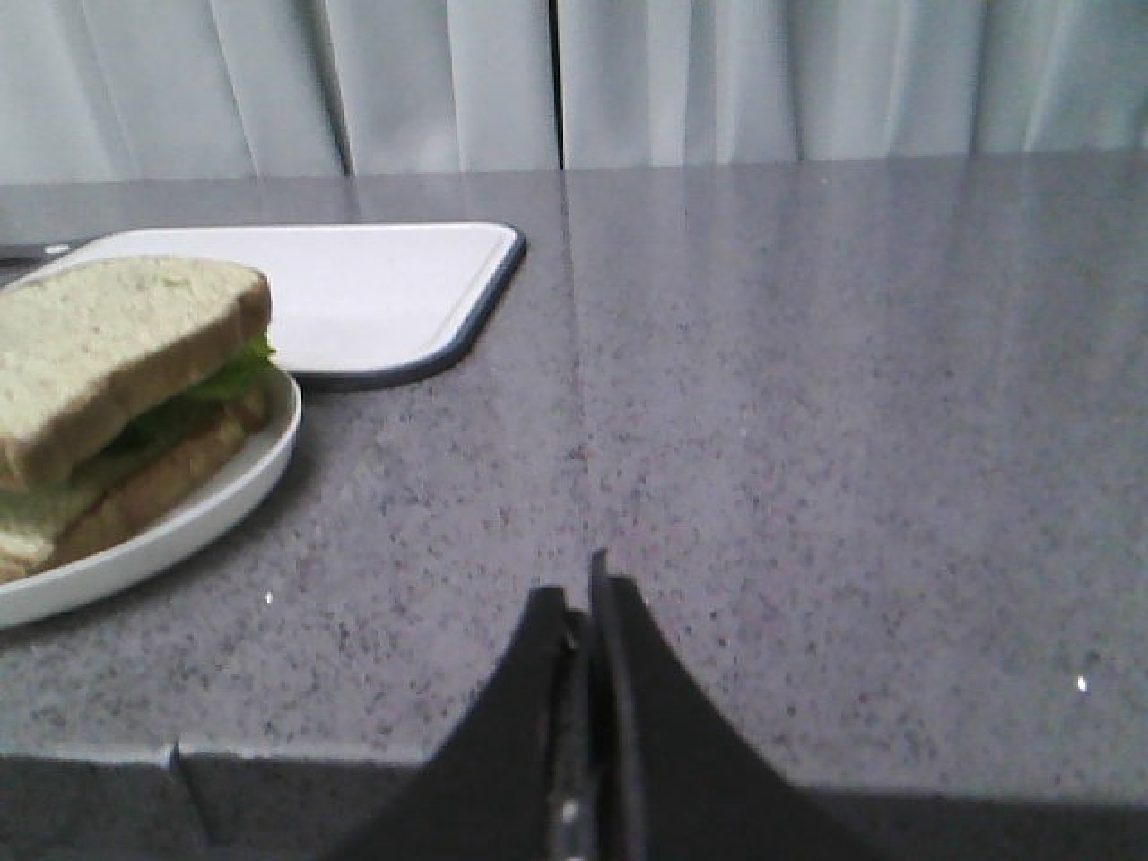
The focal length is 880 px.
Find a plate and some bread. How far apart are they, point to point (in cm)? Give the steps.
Plate: at (237, 488), depth ≈ 29.3 cm
Bread: at (97, 348), depth ≈ 29.4 cm
Difference across the image ≈ 6.5 cm
Depth difference = 29.4 - 29.3 = 0.1 cm
Distance = √(difference across the image² + depth difference²) = √(6.5² + 0.1²) = 6.5 cm
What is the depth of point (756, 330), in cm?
43.4
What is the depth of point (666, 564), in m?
0.277
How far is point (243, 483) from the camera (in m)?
0.295
